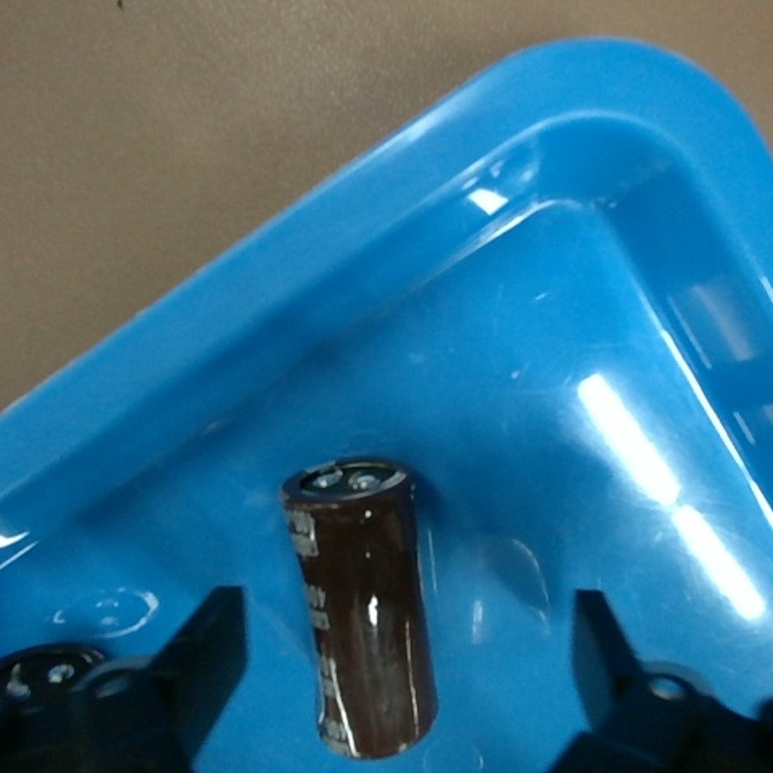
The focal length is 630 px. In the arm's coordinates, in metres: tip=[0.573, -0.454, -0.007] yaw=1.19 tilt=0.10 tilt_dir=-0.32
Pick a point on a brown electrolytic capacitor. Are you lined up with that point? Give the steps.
Brown electrolytic capacitor: at (361, 604)
Spot straight below the gripper: (408, 629)
Error right in the picture ≈ -0.008 m
Error up in the picture ≈ 0.025 m
Picture right, in the arm's axes = (cos(yaw), sin(yaw)) = (cos(1.19), sin(1.19)) = (0.372, 0.928)
Picture up, in the arm's axes = (-sin(yaw), cos(yaw)) = (-0.928, 0.372)
Move = error right × picture right + error up × picture up = -0.008 × (0.372, 0.928) + 0.025 × (-0.928, 0.372) = (-0.026, 0.002) m
New position = tip + move = (0.573, -0.454) + (-0.026, 0.002) = (0.547, -0.452) m
Distance to move = √((-0.026)² + 0.002²) = 0.026 m
Lined up (within 0.02 m)? 0.026 ≥ 0.02, so no
